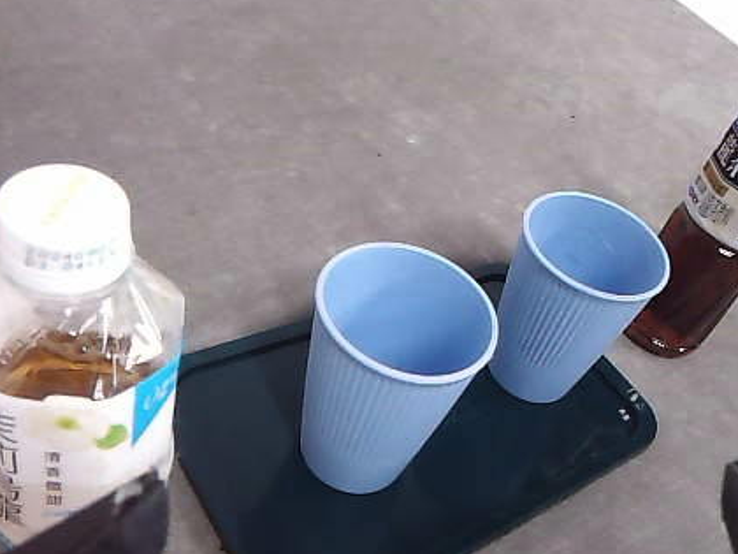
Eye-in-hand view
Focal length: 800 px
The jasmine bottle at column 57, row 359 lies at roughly 21.5 centimeters from the camera.
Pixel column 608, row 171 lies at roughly 68.9 centimeters from the camera.
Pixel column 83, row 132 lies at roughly 55.6 centimeters from the camera.
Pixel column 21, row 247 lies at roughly 19.7 centimeters from the camera.
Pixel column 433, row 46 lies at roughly 77.0 centimeters from the camera.
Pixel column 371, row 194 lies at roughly 58.5 centimeters from the camera.
